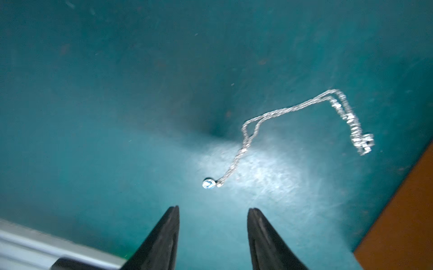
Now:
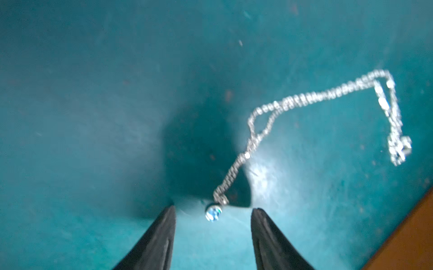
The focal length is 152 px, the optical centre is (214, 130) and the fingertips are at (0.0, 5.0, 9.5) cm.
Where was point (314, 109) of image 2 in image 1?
[286, 118]
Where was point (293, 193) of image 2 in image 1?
[282, 177]
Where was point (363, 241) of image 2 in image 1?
[352, 220]
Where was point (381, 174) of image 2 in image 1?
[353, 163]
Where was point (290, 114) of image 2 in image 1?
[270, 122]
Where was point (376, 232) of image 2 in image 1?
[362, 213]
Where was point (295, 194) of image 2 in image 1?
[284, 178]
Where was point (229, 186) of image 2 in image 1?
[231, 172]
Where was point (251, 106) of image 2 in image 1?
[243, 120]
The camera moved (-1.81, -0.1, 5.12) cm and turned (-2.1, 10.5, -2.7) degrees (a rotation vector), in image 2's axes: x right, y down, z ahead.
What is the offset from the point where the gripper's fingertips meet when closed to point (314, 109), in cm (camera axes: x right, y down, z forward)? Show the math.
In image 1: (286, 118)
Lens distortion: small
With the camera's turn undone = (286, 118) rotated by (2.1, -10.5, 2.7) degrees = (255, 116)
Shift in x = 255 - 314 = -59 px
Pixels from centre = 255 - 214 = 41 px
Depth = (focal length * move right - pixels from centre * move ahead) / shift = (152 * (-1.81) - 41 * 5.12) / (-59) = (-275.12 - 209.92) / (-59) = -485.04 / (-59) = 8.2 cm
Right of the camera = (x - centre x) * depth / focal length = (314 - 214) * 8.2 / 152 = 5.4 cm
Down from the camera = (y - centre y) * depth / focal length = (109 - 130) * 8.2 / 152 = -1.1 cm
From the fingertips = (right, down, depth) - fingertips = (5.4, -1.1, 8.2) - (0.0, 5.0, 9.5) = (5.4, -6.1, -1.3) cm
Between the fingers? no
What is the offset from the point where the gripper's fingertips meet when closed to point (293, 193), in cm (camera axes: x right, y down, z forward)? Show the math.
In image 1: (282, 177)
Lens distortion: small
With the camera's turn undone = (282, 177) rotated by (2.1, -10.5, 2.7) degrees = (248, 171)
Shift in x = 248 - 293 = -45 px
Pixels from centre = 248 - 214 = 34 px
Depth = (focal length * move right - pixels from centre * move ahead) / shift = (152 * (-1.81) - 34 * 5.12) / (-45) = (-275.12 - 174.08) / (-45) = -449.2 / (-45) = 10.0 cm
Right of the camera: about 5.2 cm
Down from the camera: about 3.9 cm
From the fingertips = (right, down, depth) - fingertips = (5.2, 3.9, 10.0) - (0.0, 5.0, 9.5) = (5.2, -1.1, 0.5) cm
Between the fingers? no
